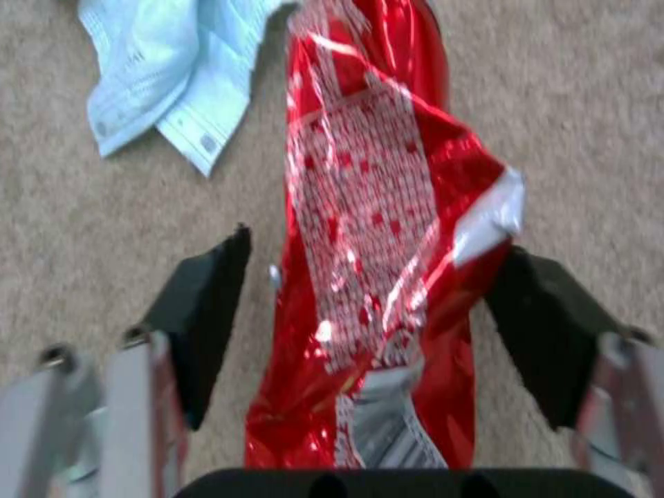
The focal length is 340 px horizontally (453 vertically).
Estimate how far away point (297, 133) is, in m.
0.077
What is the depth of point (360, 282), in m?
0.080
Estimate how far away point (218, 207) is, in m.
0.149
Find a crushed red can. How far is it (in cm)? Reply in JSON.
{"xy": [404, 211], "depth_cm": 7.7}
